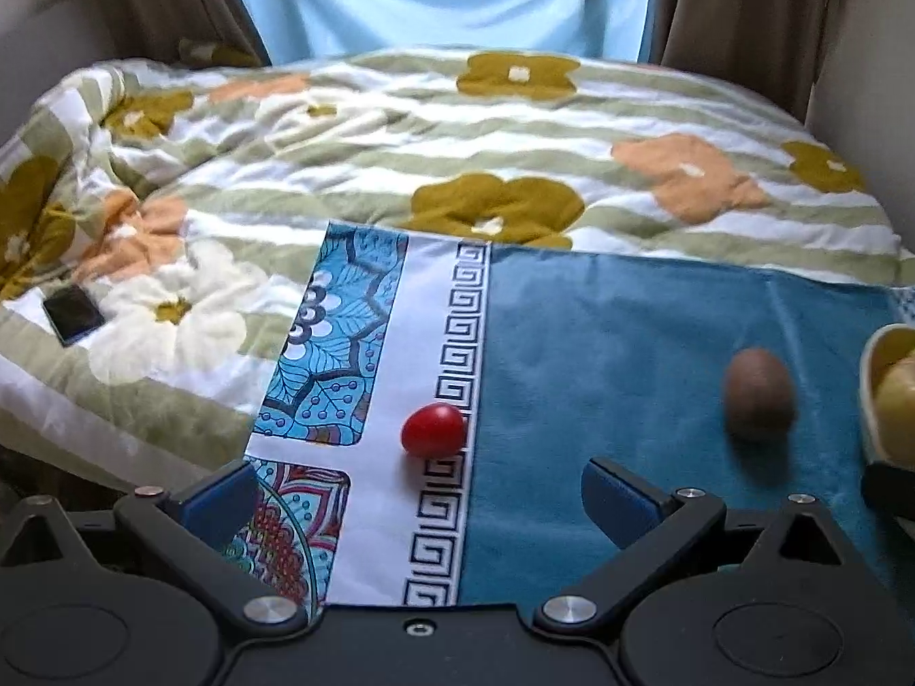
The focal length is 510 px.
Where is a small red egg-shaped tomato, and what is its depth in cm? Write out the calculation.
Position in the image: (434, 434)
Edges: (401, 431), (466, 431)
Span in pixels = 466 - 401 = 65 px
Actual span: about 3.3 cm
Distance from the camera = focal length * actual span / span in pixels = 510 * 3.3 / 65 = 25.9 cm
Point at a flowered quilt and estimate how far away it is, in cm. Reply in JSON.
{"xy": [184, 194], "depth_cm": 80.6}
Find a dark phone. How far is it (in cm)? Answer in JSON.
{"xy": [71, 311], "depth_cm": 63.3}
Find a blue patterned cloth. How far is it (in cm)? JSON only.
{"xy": [608, 354], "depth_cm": 30.7}
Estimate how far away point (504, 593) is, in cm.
22.2
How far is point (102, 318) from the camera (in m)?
0.625
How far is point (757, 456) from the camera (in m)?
0.251
